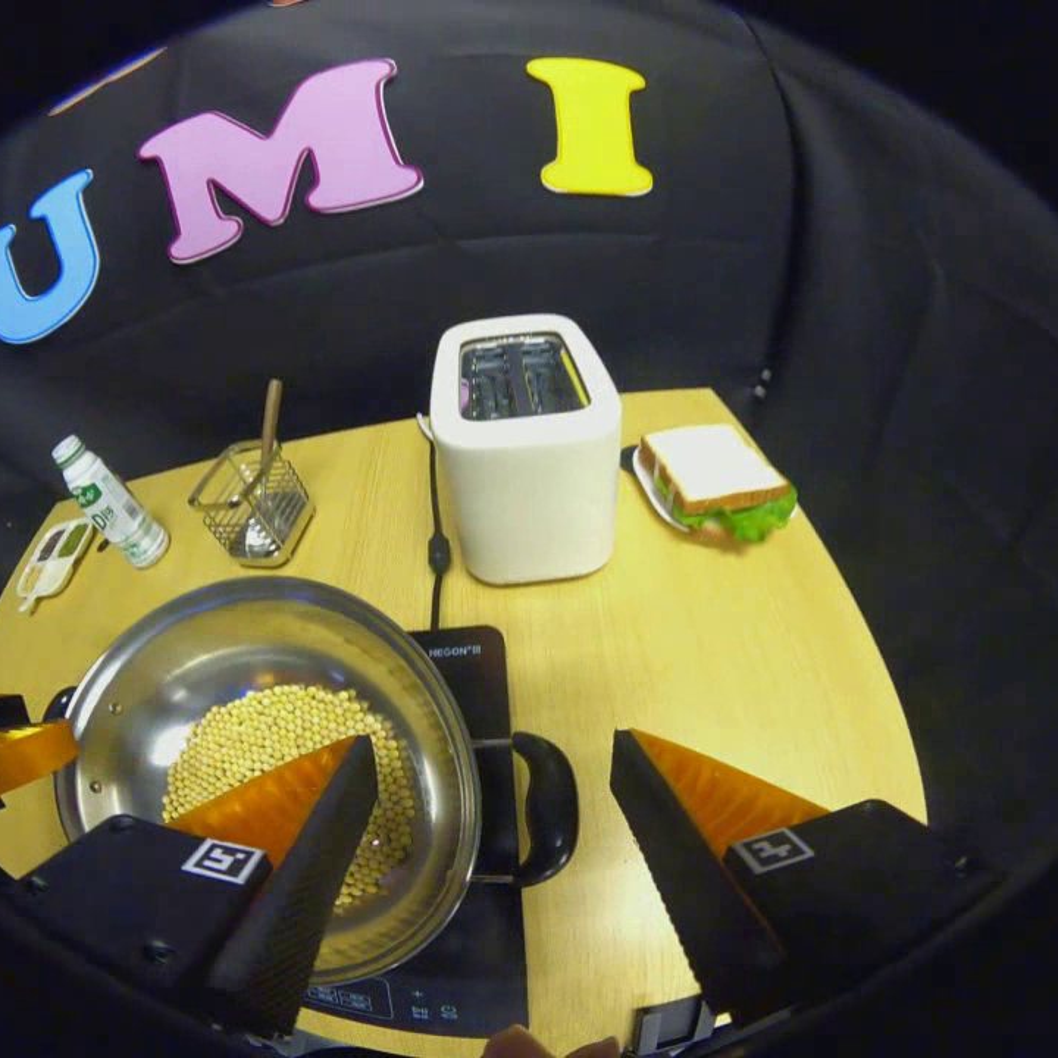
[request] Estimate the white two-slot toaster's real width, not how big it looks in the image. Measure in centimeters. Answer in a sentence.
[reply] From the image, the width of the white two-slot toaster is estimated at 10.9 cm.
[request] How far away does the flat black induction cooktop sit from the point where this was shot? Measure in centimeters. Answer in a sentence.
[reply] Looking through the camera, the flat black induction cooktop is about 29.4 cm away.
[request] camera to the white two-slot toaster distance pls
Measure in centimeters. Answer in a sentence.
[reply] The estimated depth of the white two-slot toaster from the camera is 26.5 cm.
[request] From this vantage point, how far off is the shiny round stainless-steel pot? Measure in centimeters. Answer in a sentence.
[reply] Along the camera's viewing axis, the shiny round stainless-steel pot is 24.0 cm out.
